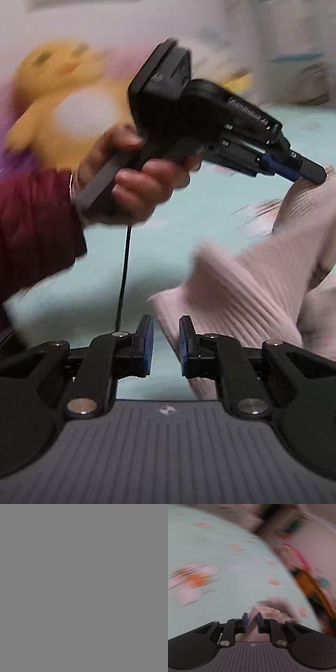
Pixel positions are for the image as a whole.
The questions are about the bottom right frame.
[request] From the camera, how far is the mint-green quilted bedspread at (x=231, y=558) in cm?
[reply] 50 cm
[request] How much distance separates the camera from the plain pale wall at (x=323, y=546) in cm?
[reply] 174 cm
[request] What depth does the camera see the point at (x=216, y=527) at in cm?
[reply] 70 cm
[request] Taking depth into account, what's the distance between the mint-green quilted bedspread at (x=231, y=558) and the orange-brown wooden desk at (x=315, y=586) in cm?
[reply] 152 cm
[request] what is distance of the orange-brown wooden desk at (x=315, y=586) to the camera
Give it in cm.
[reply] 140 cm
